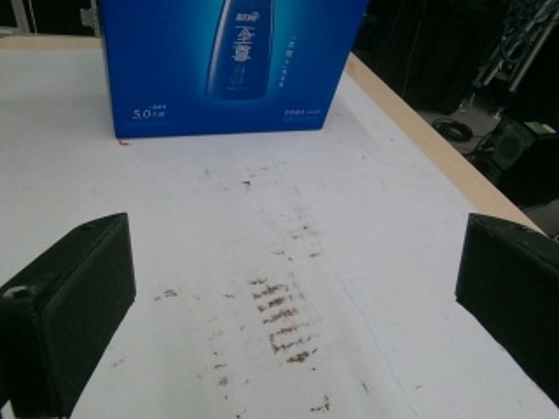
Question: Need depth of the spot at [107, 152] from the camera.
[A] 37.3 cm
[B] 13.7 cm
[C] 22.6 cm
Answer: A

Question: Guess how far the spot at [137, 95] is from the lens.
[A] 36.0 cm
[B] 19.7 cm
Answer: A

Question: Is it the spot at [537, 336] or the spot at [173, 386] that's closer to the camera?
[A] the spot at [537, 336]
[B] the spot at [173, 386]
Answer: A

